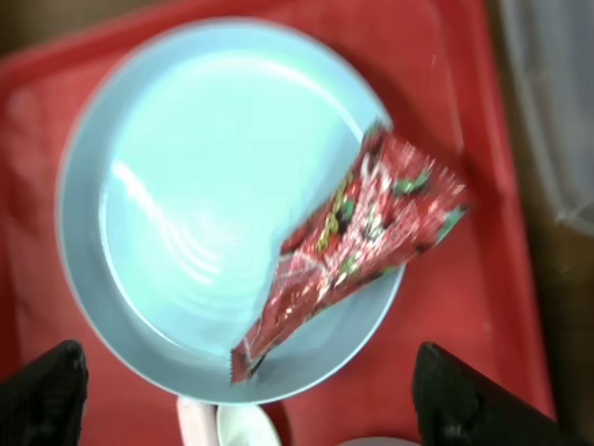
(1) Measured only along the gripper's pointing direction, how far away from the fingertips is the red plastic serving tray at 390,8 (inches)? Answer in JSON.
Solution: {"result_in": 6.1}
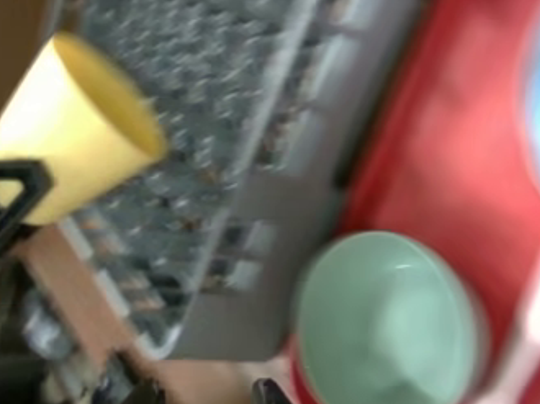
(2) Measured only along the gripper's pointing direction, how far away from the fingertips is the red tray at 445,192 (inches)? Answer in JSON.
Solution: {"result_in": 9.4}
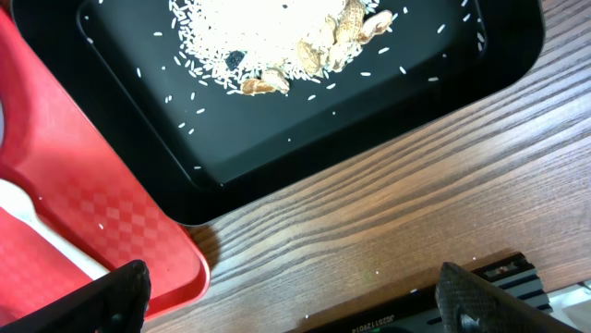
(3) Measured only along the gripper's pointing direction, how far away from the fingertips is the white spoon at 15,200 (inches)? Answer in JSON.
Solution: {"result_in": 6.3}
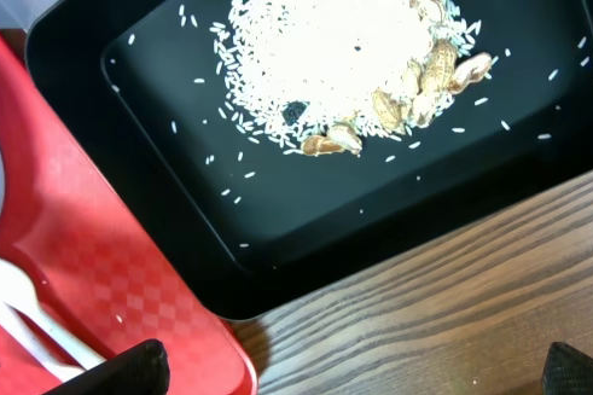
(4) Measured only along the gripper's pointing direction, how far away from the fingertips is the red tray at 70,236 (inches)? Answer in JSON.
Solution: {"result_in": 6.6}
